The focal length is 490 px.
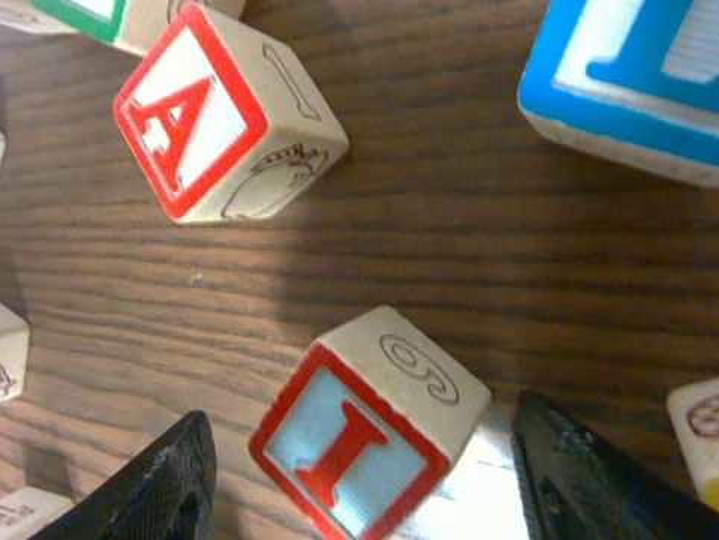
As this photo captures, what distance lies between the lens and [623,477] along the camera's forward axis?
6.4cm

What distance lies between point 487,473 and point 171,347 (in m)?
0.091

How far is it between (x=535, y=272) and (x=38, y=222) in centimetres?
15.6

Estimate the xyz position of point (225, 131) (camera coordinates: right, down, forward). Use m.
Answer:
(-0.023, -0.024, 0.084)

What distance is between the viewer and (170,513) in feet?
0.246

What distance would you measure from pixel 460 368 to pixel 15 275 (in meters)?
0.158

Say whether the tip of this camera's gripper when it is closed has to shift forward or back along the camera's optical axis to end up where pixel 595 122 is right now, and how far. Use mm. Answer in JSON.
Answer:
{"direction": "back", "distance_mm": 36}

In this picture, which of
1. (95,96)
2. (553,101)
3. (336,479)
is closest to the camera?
(553,101)

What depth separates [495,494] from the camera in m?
0.102

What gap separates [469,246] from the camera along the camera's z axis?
3.85 inches

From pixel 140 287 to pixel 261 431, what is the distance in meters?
0.074

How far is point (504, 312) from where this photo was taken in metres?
0.097

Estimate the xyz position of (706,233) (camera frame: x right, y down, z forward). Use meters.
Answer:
(0.057, -0.006, 0.080)

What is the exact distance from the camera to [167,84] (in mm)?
88

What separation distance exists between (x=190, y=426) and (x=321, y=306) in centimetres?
4.1

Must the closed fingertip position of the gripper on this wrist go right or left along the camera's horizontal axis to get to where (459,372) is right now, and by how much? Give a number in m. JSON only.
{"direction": "right", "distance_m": 0.021}

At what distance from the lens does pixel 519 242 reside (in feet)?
0.307

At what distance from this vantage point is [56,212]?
0.154m

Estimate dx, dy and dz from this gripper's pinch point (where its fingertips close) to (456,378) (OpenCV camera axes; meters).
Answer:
(0.020, -0.013, 0.000)

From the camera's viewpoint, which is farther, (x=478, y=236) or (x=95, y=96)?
(x=95, y=96)

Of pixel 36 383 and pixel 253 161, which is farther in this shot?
pixel 36 383

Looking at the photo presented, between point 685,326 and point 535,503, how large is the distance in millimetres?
41

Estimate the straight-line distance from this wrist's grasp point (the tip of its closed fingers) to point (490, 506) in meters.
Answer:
0.034

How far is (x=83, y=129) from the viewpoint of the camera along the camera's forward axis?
5.66 inches

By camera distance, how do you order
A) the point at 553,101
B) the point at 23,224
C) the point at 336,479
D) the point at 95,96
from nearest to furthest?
the point at 553,101 < the point at 336,479 < the point at 95,96 < the point at 23,224

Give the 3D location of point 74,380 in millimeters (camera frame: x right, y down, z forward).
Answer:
(-95, 37, 161)

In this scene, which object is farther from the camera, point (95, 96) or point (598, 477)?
point (95, 96)
